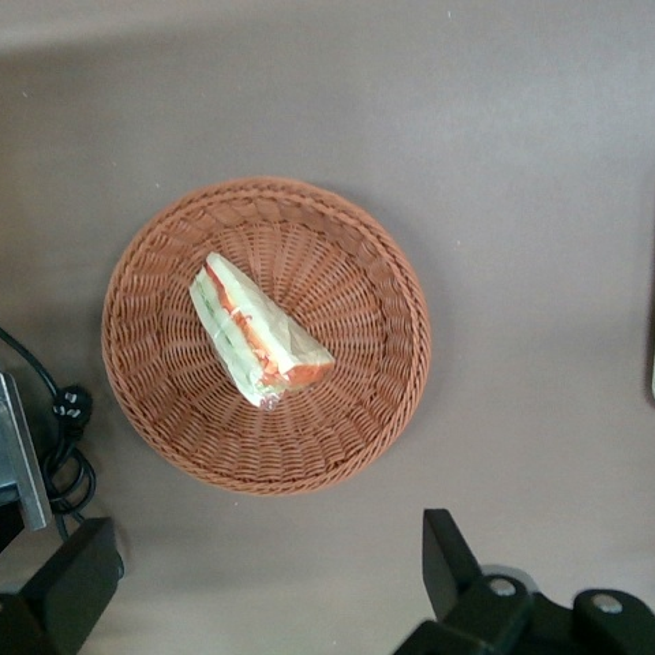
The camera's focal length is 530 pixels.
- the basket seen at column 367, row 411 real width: 290 millimeters.
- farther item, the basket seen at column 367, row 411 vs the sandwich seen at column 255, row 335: The basket.
